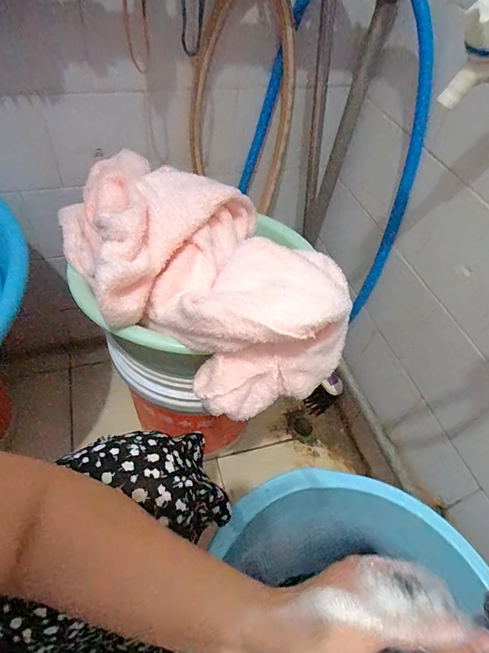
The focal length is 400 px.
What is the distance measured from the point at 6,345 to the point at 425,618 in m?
0.847

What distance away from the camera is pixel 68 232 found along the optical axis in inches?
21.53

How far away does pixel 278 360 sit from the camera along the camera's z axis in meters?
0.428

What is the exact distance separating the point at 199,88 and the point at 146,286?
1.163 ft

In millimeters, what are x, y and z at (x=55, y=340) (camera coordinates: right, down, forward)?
(-428, 31, 890)

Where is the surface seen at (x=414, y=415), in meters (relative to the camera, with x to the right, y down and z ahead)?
(0.290, 0.152, 0.706)

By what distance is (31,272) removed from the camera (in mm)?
740

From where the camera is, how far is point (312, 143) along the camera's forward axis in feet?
2.333

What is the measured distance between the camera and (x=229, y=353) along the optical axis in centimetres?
42.2

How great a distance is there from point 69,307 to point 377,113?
2.323 ft

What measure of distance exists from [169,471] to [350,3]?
2.057 ft

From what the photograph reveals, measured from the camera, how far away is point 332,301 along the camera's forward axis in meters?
0.398

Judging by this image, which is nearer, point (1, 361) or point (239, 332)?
point (239, 332)

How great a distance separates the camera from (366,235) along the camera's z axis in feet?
2.545

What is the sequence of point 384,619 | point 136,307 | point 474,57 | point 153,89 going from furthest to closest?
1. point 153,89
2. point 136,307
3. point 474,57
4. point 384,619

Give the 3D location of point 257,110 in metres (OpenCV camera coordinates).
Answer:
(0.021, -0.359, 0.666)

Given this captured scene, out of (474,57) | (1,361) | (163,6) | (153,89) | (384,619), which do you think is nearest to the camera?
(384,619)

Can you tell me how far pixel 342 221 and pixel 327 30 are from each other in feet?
1.050

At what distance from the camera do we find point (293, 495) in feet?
1.606

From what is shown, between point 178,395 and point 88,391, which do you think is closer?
point 178,395

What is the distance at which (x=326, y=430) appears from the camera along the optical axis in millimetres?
947

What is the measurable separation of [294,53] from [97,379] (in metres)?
0.806

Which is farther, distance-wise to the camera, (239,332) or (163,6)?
(163,6)
